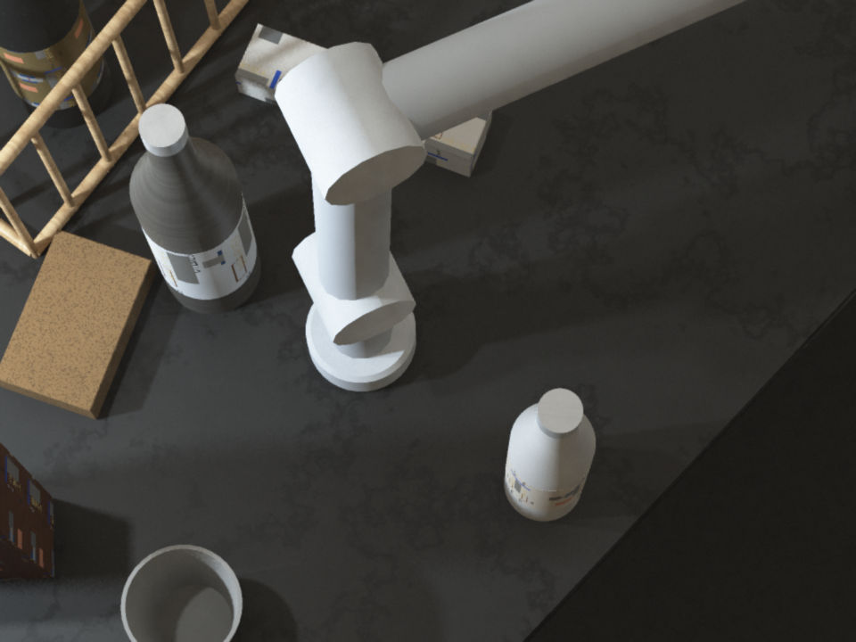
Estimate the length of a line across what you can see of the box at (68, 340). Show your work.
Real span ≈ 13.1 cm
Edges: (44, 401), (107, 245)
Span in pixels = √((107 - 44)² + (401 - 245)²) = 168 px
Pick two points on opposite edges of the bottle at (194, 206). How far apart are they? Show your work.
Real span ≈ 7.3 cm
Edges: (143, 228), (240, 187)
Span in pixels = √((240 - 143)² + (228 - 187)²) = 105 px
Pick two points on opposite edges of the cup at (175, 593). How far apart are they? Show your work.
Real span ≈ 8.3 cm
Edges: (123, 593), (241, 593)
Span in pixels = 241 - 123 = 118 px
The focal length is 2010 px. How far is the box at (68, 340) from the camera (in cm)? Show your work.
Depth = focal length × real span / span in pixels = 2010 × 13.1 / 168 = 156.7 cm
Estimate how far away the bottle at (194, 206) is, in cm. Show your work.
Depth = focal length × real span / span in pixels = 2010 × 7.3 / 105 = 139.7 cm
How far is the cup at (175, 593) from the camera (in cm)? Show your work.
Depth = focal length × real span / span in pixels = 2010 × 8.3 / 118 = 141.4 cm
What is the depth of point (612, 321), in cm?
156.9
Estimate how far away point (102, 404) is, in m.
1.550
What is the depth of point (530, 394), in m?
1.553
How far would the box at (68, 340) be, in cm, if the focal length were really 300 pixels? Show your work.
Depth = focal length × real span / span in pixels = 300 × 13.1 / 168 = 23.4 cm
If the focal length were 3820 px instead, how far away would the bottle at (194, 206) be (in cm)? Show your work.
Depth = focal length × real span / span in pixels = 3820 × 7.3 / 105 = 265.6 cm
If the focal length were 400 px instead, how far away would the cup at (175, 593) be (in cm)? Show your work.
Depth = focal length × real span / span in pixels = 400 × 8.3 / 118 = 28.1 cm
